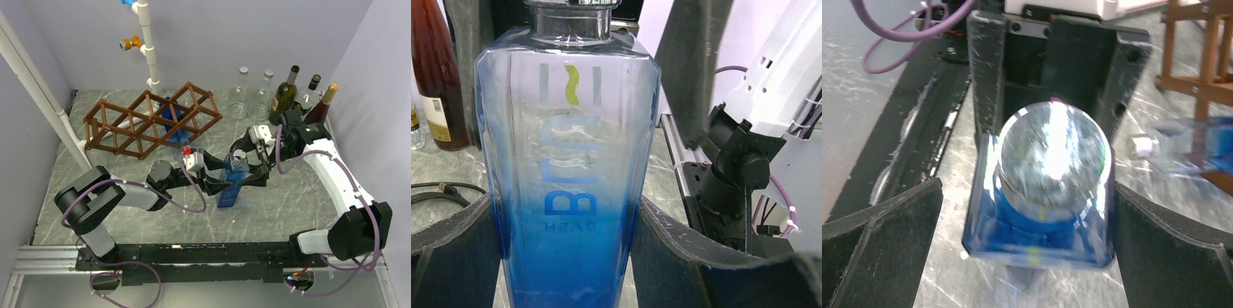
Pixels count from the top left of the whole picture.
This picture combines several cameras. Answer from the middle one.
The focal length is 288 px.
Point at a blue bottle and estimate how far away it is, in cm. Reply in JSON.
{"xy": [566, 166], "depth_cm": 10.2}
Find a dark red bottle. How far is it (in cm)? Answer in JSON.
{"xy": [437, 72], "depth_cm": 43.2}
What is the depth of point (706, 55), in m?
0.120
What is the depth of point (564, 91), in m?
0.090
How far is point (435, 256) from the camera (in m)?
0.069
